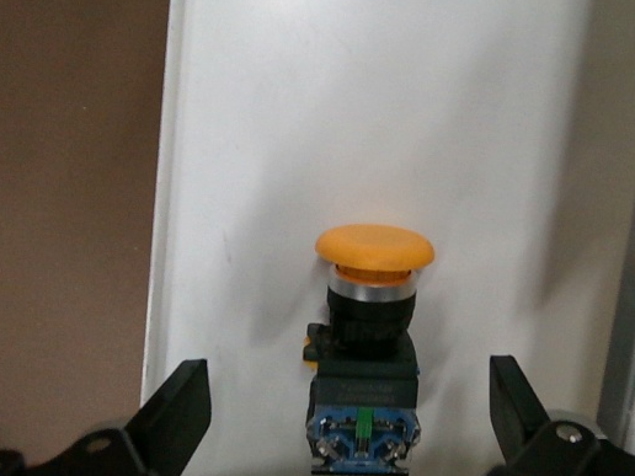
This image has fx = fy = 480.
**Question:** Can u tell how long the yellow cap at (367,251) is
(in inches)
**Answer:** around 1.6 in

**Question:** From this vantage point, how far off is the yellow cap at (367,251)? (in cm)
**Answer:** 15.1 cm from the camera.

